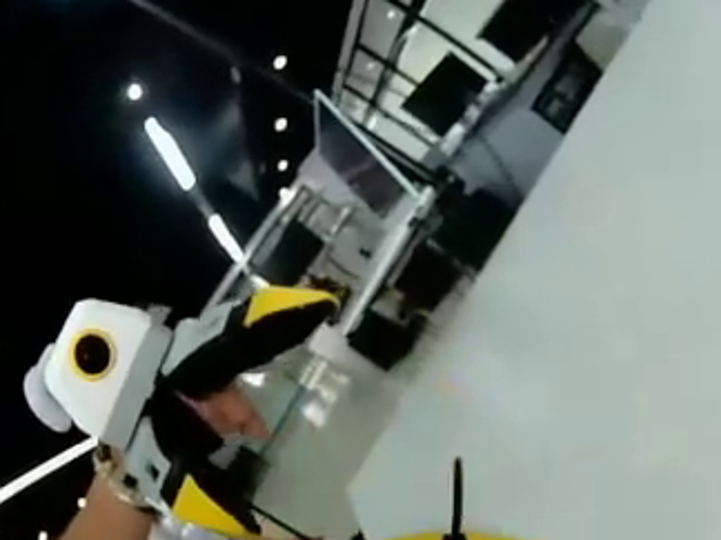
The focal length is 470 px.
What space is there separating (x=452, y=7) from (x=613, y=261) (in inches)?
144.03

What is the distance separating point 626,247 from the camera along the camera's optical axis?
30.6cm

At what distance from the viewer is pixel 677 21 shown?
503mm

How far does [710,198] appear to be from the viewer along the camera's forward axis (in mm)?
238

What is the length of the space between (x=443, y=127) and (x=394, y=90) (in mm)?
2222

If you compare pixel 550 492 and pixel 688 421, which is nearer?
pixel 688 421

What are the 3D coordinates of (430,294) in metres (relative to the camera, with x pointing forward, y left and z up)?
(3.749, -0.562, -0.198)

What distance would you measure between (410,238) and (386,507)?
0.418m

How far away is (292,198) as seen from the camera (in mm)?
5662

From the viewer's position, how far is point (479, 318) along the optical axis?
0.503 metres

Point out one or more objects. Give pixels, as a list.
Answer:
- ring (452, 501)

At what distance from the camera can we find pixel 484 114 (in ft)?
7.234

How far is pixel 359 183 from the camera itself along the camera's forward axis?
0.923 m

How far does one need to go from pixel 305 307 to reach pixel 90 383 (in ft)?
0.439

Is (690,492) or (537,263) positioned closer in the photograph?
(690,492)

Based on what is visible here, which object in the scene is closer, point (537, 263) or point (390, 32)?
point (537, 263)

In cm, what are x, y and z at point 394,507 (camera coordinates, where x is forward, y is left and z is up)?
(38.7, -2.4, -21.5)

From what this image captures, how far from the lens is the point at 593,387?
0.810 ft
